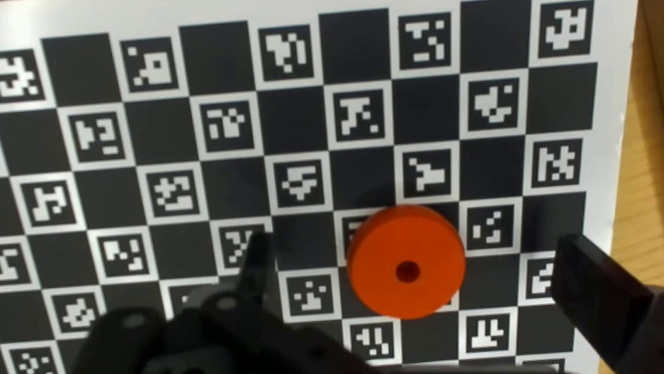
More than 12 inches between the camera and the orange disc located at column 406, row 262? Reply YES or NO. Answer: NO
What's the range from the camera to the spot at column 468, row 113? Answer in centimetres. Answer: 16 centimetres
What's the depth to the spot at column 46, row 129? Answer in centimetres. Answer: 16 centimetres
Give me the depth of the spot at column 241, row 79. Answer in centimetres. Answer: 15 centimetres
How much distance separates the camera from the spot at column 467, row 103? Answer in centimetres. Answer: 16 centimetres
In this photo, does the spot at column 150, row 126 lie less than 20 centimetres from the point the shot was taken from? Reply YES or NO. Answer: YES
